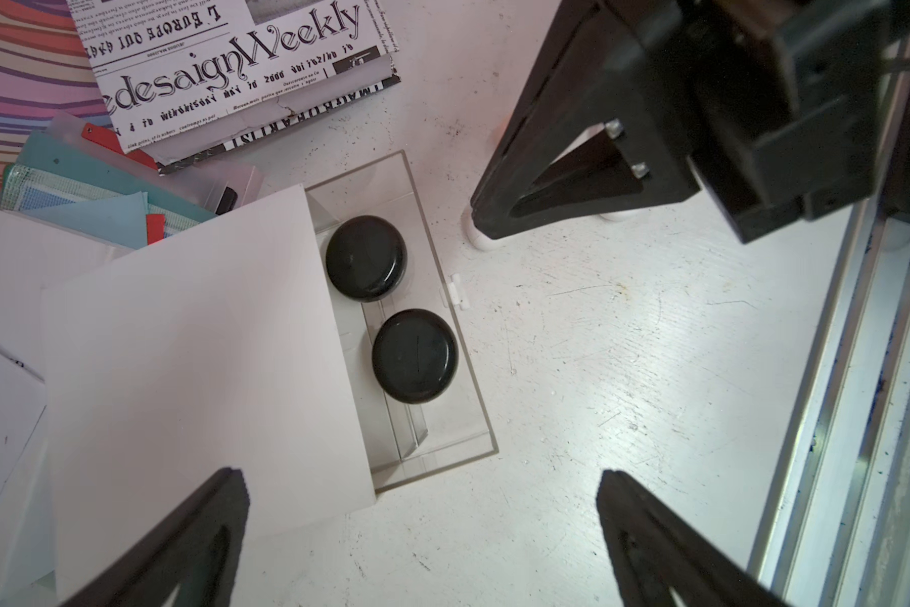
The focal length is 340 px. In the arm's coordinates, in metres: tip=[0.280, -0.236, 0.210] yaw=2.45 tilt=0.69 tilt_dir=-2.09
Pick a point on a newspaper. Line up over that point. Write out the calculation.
Newspaper: at (184, 61)
Going straight down, the gripper lands at: (469, 412)
Gap right in the picture ~ -0.237 m
Gap up in the picture ~ 0.280 m
Picture right, in the arm's axes = (cos(yaw), sin(yaw)) = (cos(2.45), sin(2.45)) = (-0.770, 0.638)
Picture up, in the arm's axes = (-sin(yaw), cos(yaw)) = (-0.638, -0.770)
Move = gap right * picture right + gap up * picture up = -0.237 * (-0.770, 0.638) + 0.280 * (-0.638, -0.770) = (0.004, -0.367) m
Target = tip + move = (0.280, -0.236) + (0.004, -0.367) = (0.284, -0.603) m
Distance to move = sqrt(0.004**2 + (-0.367)**2) = 0.367 m
Already lined up (within 0.02 m)? 0.367 >= 0.02, so no
